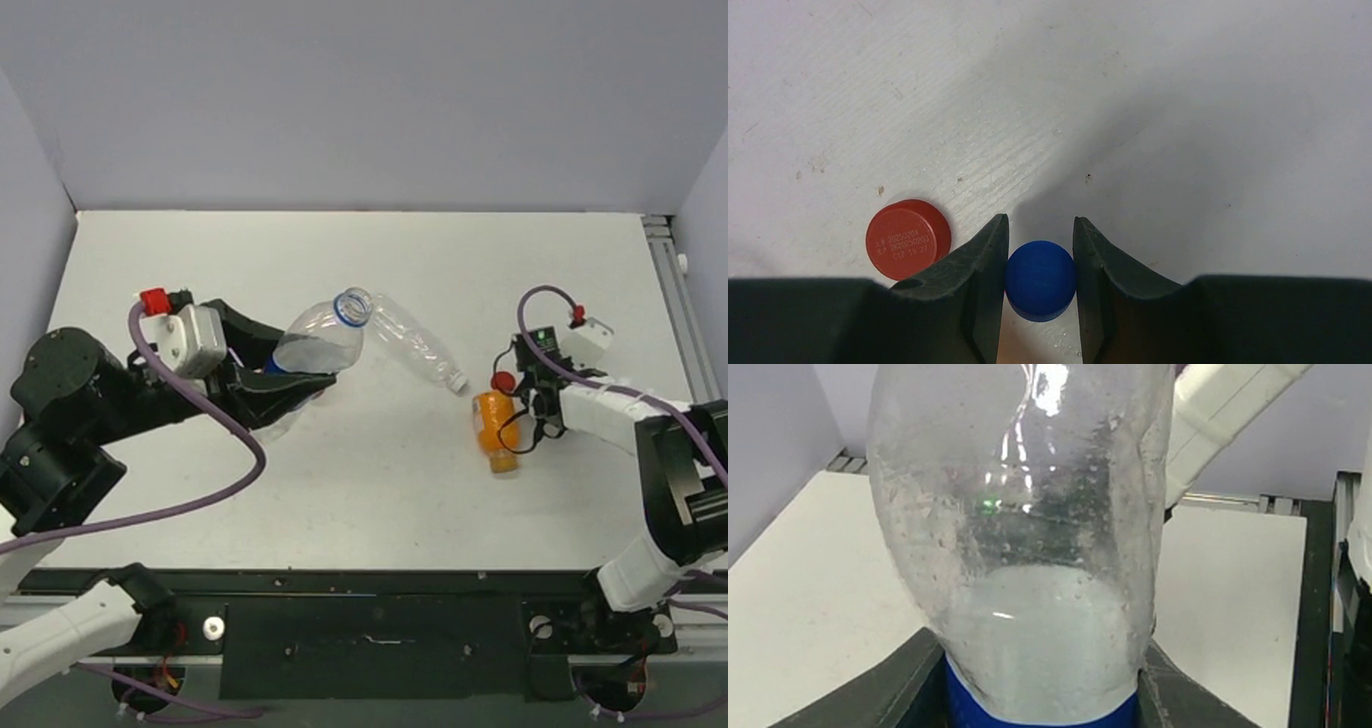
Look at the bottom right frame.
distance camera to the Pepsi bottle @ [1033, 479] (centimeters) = 8.6
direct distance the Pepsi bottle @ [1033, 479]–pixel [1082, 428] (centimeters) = 0.9
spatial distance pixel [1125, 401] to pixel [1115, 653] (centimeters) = 3.5
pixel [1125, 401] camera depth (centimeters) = 8.9
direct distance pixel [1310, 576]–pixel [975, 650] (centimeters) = 70.3
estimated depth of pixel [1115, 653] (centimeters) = 9.3
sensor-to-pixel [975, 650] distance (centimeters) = 9.1
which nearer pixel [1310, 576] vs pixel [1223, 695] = pixel [1223, 695]
